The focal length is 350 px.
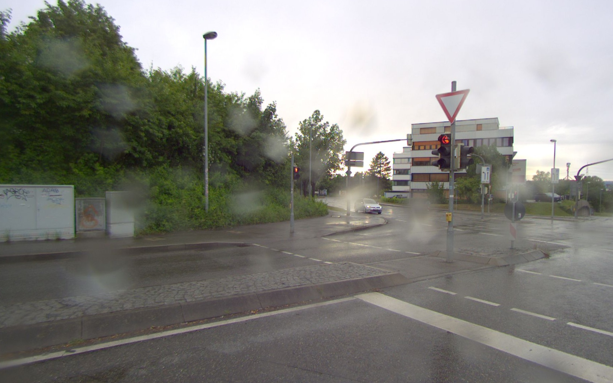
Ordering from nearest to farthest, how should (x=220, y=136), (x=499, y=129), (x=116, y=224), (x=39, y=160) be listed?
1. (x=116, y=224)
2. (x=39, y=160)
3. (x=220, y=136)
4. (x=499, y=129)

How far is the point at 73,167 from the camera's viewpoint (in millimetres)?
12968

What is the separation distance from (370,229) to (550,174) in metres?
29.9

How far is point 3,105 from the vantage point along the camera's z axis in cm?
1231

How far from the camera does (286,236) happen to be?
12.9 metres

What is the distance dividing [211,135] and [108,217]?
9098mm

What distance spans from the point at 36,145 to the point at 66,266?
205 inches

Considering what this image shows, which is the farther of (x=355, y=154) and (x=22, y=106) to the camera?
(x=355, y=154)

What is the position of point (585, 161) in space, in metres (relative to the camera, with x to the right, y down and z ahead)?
(29.86, -3.06, 36.05)

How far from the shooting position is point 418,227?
17711mm

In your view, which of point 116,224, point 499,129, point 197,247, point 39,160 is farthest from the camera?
point 499,129

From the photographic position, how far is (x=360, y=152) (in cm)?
2967

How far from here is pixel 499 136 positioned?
64305mm

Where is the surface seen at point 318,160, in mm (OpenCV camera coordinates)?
(1587, -3991, 46185)

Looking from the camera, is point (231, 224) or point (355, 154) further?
point (355, 154)

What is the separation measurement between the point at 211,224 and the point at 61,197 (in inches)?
222

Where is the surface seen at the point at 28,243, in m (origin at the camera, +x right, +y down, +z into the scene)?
(-7.90, 1.43, 10.22)

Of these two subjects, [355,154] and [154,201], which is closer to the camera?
[154,201]

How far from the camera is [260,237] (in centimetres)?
1263

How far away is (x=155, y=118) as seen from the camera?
51.3 feet

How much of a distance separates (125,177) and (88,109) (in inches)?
105

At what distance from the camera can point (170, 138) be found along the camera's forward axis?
1754 centimetres

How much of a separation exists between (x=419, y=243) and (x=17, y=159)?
14253mm
